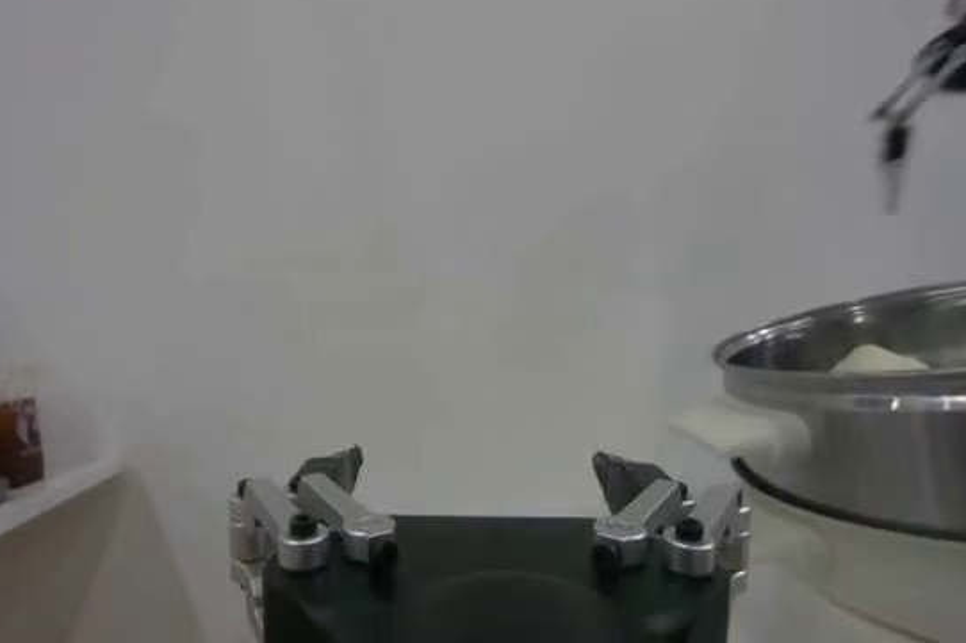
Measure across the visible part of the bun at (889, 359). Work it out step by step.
True size ≈ 5.7 cm
Edge pixels: (844, 358), (922, 361)
Apparent size = sqrt((922 - 844)^2 + (361 - 358)^2) = 78 px
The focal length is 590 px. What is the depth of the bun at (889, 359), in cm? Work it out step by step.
Distance = focal length * true size / apparent size = 590 * 5.7 / 78 = 43.1 cm
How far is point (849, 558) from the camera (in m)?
0.288
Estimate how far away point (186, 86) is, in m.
0.671
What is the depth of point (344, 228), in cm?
68.4
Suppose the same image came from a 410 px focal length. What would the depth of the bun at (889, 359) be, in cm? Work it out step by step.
Distance = focal length * true size / apparent size = 410 * 5.7 / 78 = 30.0 cm
